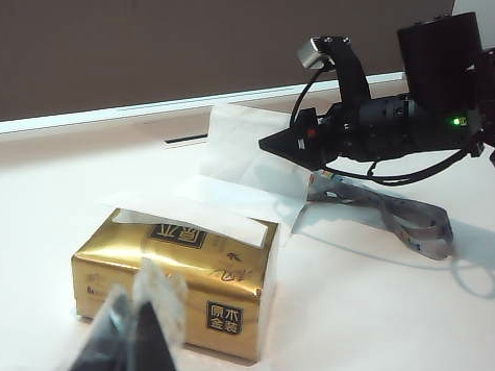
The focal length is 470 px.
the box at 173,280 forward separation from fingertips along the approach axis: 16.1 centimetres.
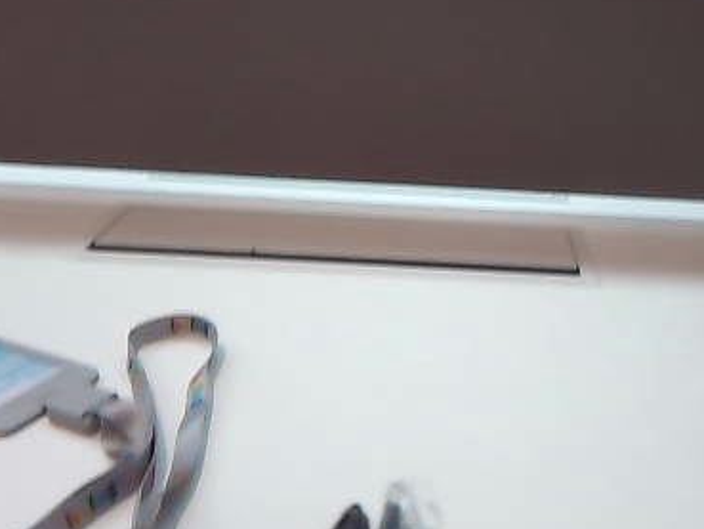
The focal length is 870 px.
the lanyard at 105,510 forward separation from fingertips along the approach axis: 18.3 centimetres.
